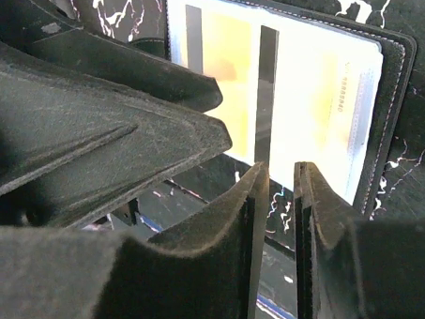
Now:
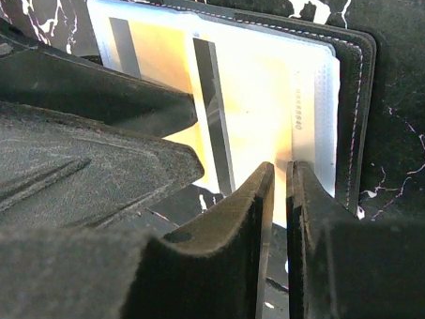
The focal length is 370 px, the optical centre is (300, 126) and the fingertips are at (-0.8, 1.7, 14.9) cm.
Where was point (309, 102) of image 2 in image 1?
[353, 89]
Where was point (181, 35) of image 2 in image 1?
[248, 25]
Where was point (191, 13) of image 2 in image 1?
[260, 8]
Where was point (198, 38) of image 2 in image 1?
[267, 27]
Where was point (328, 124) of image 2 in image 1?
[366, 108]
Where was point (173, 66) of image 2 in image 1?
[235, 50]
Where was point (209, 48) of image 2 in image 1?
[275, 36]
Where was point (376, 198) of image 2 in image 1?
[398, 168]
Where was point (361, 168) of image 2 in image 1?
[390, 145]
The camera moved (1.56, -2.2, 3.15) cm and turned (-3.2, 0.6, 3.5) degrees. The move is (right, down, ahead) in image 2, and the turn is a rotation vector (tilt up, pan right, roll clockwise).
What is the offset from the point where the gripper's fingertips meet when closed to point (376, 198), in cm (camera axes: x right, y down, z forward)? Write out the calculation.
Same point in image 1: (398, 168)
Lens distortion: small
Without the rotation = (398, 168) rotated by (3.2, -0.6, -3.5) degrees = (395, 141)
Parallax in y = 141 − 198 = -57 px
Pixels from centre = 141 − 126 = 15 px
Depth = (focal length × move down − pixels from centre × move ahead) / parallax = (370 × (-2.2) − 15 × 3.15) / (-57) = (-814 − 47.25) / (-57) = -861.25 / (-57) = 15.1 cm
Right of the camera = (x − centre x) × depth / focal length = (376 − 300) × 15.1 / 370 = 3.1 cm
Down from the camera = (y − centre y) × depth / focal length = (198 − 126) × 15.1 / 370 = 2.9 cm
Offset = (right, down, depth) − fingertips = (3.1, 2.9, 15.1) − (-0.8, 1.7, 14.9) = (3.9, 1.2, 0.2) cm
Between the fingers? maybe
